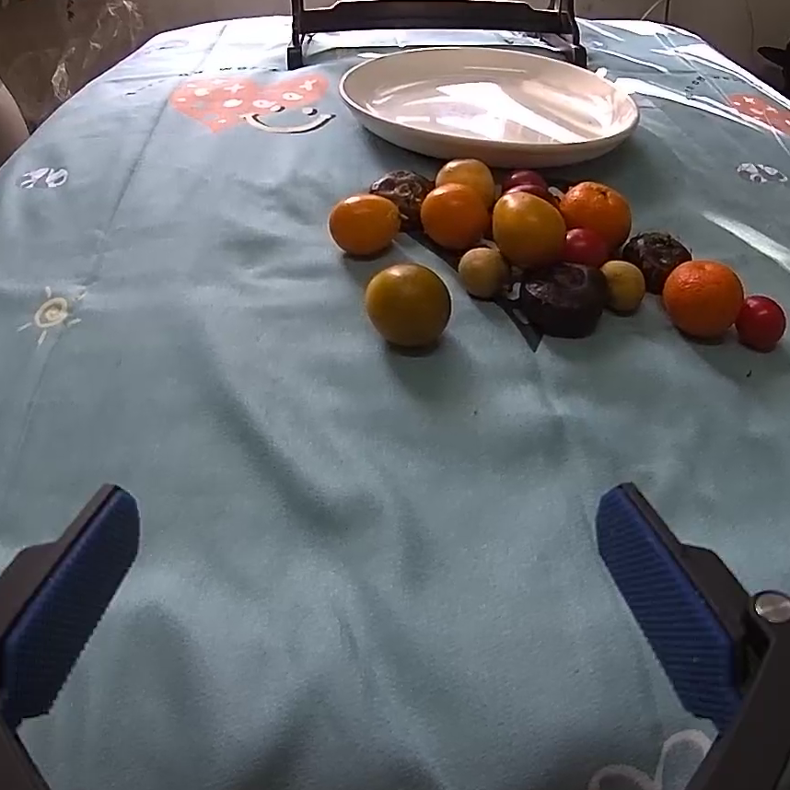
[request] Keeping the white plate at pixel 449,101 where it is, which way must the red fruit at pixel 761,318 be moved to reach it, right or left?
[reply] left
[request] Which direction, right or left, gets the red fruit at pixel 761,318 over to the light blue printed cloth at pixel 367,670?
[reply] left
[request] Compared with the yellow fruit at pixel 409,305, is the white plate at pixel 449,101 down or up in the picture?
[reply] up
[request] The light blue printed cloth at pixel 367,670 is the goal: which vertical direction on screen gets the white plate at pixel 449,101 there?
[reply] down
